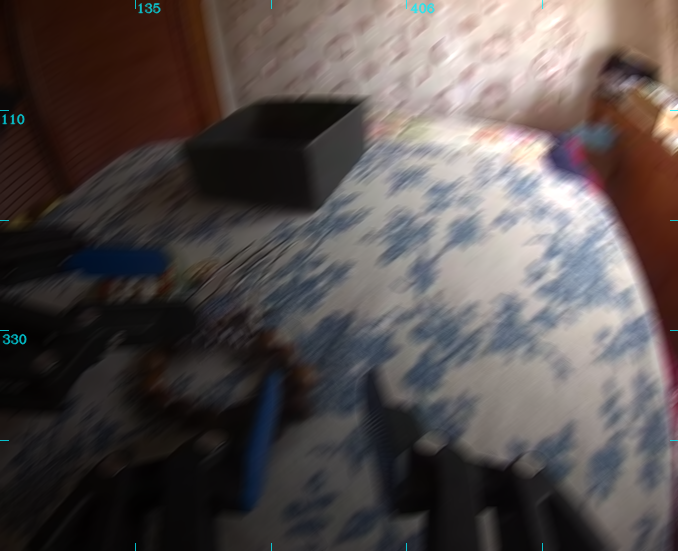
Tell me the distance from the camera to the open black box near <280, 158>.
8.6 in
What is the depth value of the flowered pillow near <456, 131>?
44.2 in
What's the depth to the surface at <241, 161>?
9.2 in
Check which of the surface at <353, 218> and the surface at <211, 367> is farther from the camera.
The surface at <353, 218>
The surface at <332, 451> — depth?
4.9 in
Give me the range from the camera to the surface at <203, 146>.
9.2 in
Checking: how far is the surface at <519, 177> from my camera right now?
11.1 in
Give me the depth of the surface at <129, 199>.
12.2 in
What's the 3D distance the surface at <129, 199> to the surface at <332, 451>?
13.4 in
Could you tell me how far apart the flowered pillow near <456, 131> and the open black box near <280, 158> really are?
44.6 in
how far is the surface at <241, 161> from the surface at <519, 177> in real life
10.1 in
